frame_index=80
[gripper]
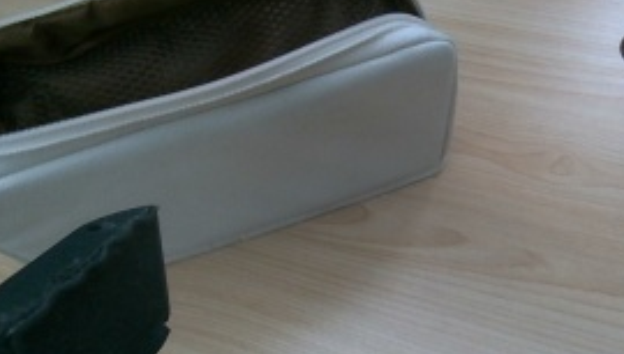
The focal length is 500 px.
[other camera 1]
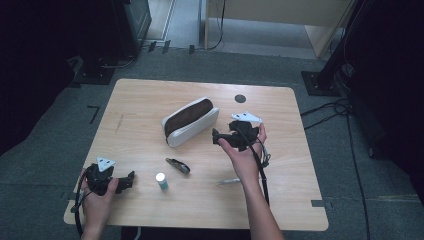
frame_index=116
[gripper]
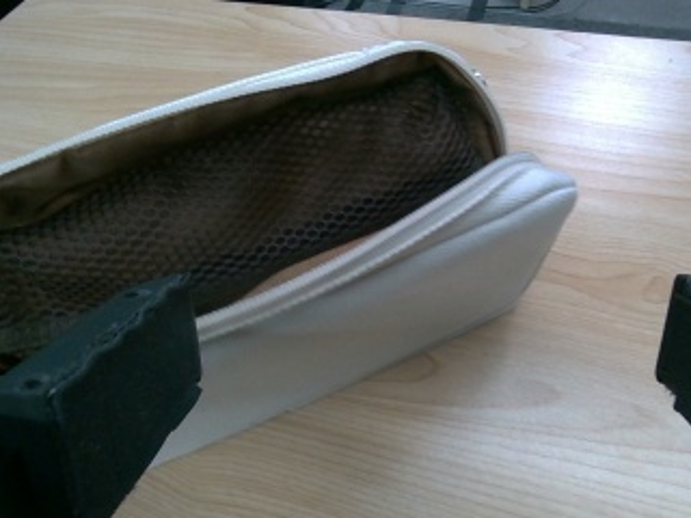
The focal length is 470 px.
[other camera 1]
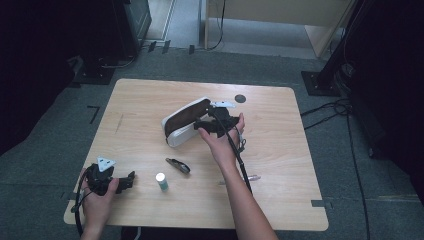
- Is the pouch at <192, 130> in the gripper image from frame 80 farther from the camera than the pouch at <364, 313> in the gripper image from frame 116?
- Yes.
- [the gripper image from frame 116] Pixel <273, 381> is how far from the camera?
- 6.5 inches.
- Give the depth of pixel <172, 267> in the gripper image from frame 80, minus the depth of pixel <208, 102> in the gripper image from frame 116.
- 4.8 inches.
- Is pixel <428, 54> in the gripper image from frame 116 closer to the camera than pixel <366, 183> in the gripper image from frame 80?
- Yes.
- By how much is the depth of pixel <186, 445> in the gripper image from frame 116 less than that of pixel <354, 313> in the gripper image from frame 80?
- 1.3 inches.
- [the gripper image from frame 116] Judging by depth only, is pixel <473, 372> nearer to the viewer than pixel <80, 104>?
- Yes.
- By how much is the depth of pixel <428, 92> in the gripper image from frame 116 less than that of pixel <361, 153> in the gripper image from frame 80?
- 2.6 inches.
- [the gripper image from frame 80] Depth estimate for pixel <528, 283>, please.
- 8.6 inches.
